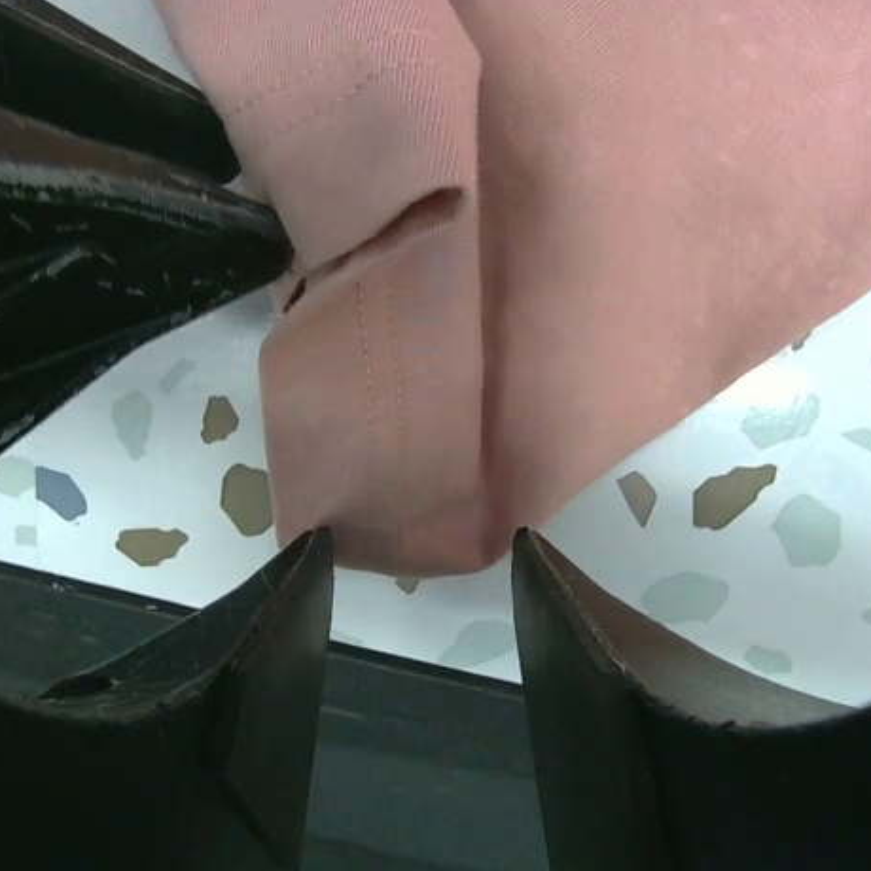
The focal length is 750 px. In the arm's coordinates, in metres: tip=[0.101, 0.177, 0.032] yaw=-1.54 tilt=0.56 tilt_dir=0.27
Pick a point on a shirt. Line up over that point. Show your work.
Shirt: pixel (697, 222)
Where the gripper would land: (427, 531)
Offset right in the picture ≈ 0.051 m
Offset up in the picture ≈ 0.062 m
Picture right, in the arm's axes = (cos(yaw), sin(yaw)) = (cos(-1.54), sin(-1.54)) = (0.031, -1.000)
Picture up, in the arm's axes = (-sin(yaw), cos(yaw)) = (1.000, 0.031)
Move = offset right · picture right + offset up · picture up = 0.051 · (0.031, -1.000) + 0.062 · (1.000, 0.031) = (0.064, -0.049) m
New position = tip + move = (0.101, 0.177) + (0.064, -0.049) = (0.165, 0.128) m
Distance to move = √(0.064² + (-0.049)²) = 0.081 m
Already lined up (within 0.02 m)? 0.081 ≥ 0.02, so no
